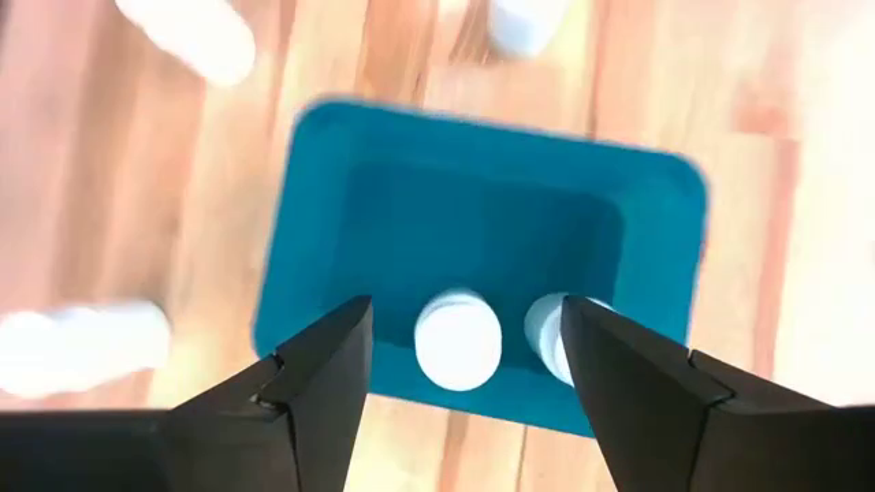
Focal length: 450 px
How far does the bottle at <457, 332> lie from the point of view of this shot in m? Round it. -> 0.19 m
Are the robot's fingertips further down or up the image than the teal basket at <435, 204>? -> Down
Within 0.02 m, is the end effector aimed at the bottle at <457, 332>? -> No
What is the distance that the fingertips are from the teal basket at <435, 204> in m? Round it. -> 0.16 m
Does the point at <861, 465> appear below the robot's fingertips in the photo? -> Yes
